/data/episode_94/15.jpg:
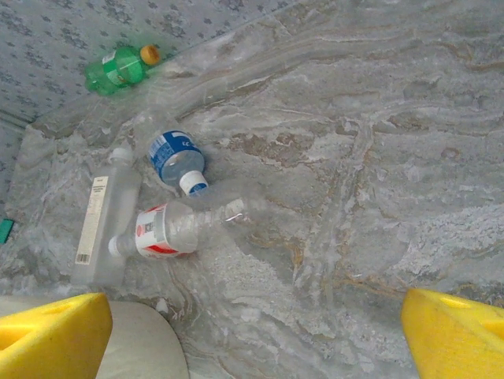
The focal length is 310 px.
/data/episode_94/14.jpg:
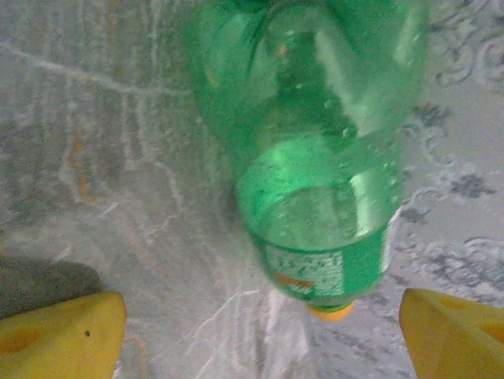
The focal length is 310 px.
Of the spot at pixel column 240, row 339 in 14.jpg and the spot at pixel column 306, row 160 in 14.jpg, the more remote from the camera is the spot at pixel column 240, row 339 in 14.jpg.
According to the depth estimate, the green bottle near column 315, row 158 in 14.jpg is 7.9 cm from the camera.
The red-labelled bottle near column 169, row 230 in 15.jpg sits 34.9 cm from the camera.
